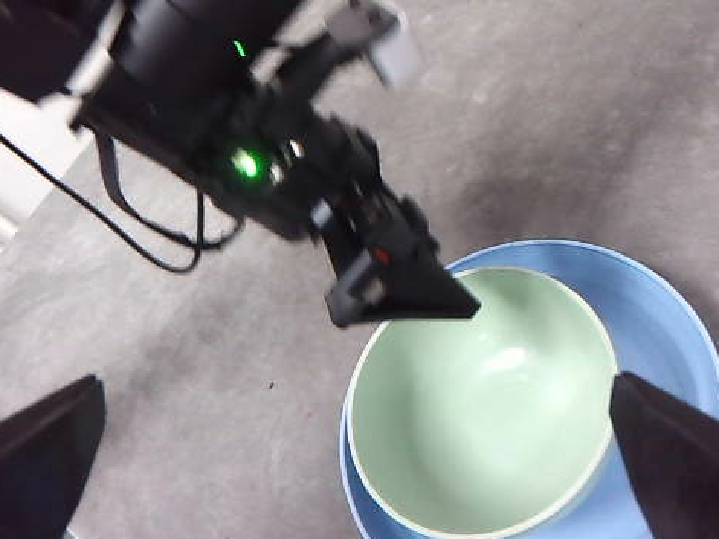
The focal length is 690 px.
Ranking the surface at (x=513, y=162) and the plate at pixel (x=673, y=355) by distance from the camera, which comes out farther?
I think the surface at (x=513, y=162).
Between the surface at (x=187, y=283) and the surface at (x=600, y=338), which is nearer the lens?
The surface at (x=600, y=338) sits closer.
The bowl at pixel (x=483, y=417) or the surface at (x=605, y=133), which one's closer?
That's the bowl at pixel (x=483, y=417).
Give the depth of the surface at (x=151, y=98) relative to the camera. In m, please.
Approximately 0.261 meters.
